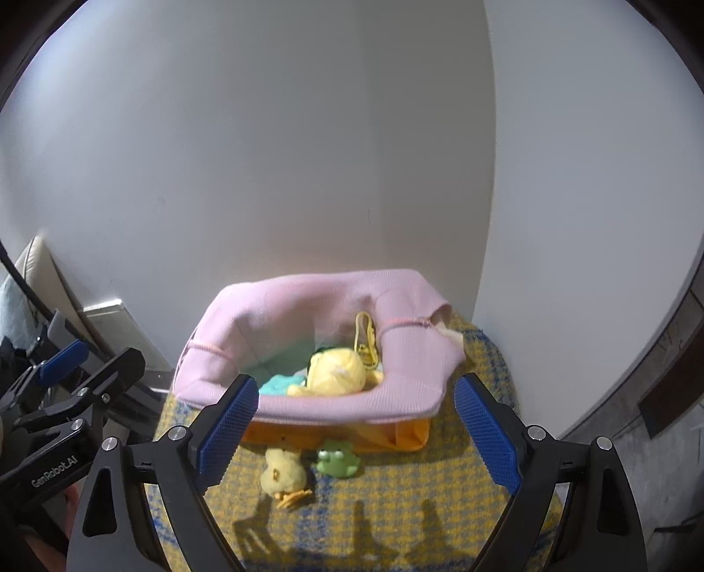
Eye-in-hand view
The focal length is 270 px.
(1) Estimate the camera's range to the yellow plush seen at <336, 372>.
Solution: Relative to the camera, the yellow plush seen at <336, 372> sits at a depth of 25.4 cm.
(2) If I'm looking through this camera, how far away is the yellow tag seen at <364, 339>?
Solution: The yellow tag seen at <364, 339> sits 33.3 cm from the camera.
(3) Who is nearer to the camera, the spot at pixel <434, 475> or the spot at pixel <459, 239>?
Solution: Comparing the spot at pixel <434, 475> with the spot at pixel <459, 239>, the nearer to the camera is the spot at pixel <434, 475>.
